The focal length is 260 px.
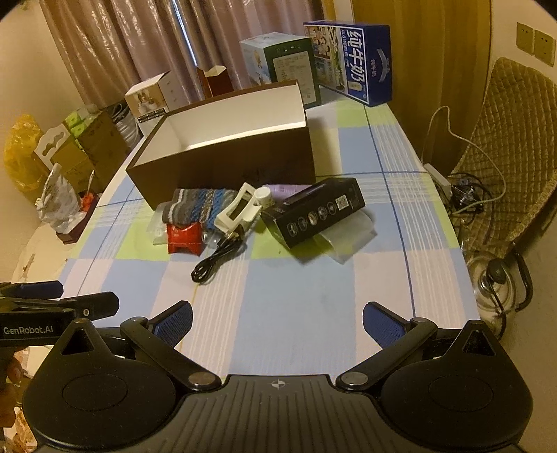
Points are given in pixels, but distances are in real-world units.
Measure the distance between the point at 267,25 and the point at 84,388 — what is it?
1648 mm

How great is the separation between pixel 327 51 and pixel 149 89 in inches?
21.18

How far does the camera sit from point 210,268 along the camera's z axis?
1.225 feet

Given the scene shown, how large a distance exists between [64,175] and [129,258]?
1145mm

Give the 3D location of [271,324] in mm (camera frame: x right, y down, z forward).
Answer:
(-9, 103, 310)

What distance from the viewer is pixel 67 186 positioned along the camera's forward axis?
99.1cm

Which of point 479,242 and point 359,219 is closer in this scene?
point 359,219

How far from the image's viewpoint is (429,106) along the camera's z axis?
70.9 cm

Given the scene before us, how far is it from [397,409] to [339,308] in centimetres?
27.0

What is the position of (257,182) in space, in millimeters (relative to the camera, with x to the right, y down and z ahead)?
(-36, -103, 448)

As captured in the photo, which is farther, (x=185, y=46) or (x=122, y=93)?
(x=122, y=93)

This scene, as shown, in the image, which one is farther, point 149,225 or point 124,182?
point 124,182

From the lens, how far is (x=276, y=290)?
340 millimetres

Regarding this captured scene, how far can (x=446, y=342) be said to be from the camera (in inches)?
2.88

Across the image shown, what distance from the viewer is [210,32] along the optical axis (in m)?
1.134

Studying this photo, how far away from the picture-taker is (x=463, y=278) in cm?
28.3

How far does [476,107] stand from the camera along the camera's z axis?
663mm
